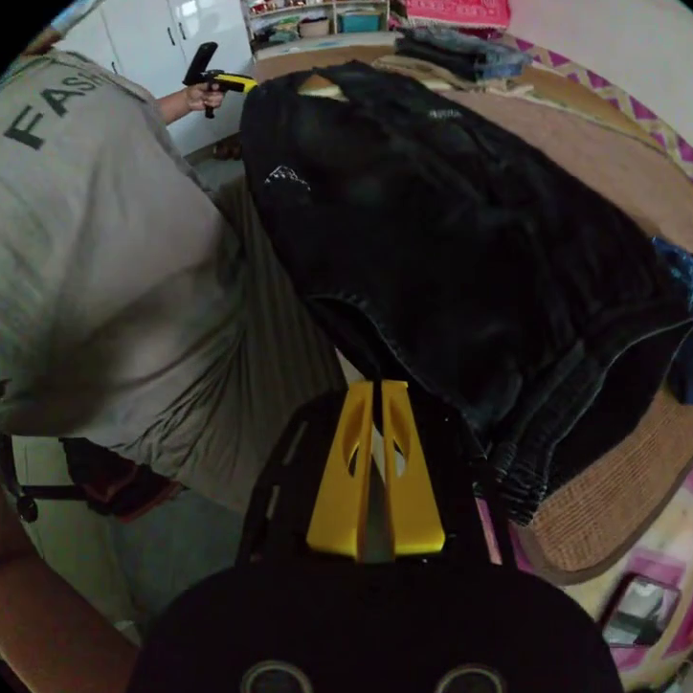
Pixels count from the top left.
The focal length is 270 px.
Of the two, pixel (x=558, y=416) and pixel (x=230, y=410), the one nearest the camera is pixel (x=558, y=416).
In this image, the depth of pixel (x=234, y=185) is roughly 66.9 centimeters.
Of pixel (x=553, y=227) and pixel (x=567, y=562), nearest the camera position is pixel (x=567, y=562).
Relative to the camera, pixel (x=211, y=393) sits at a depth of 39.9 centimeters.
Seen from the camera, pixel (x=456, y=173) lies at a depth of 29.8 centimeters.
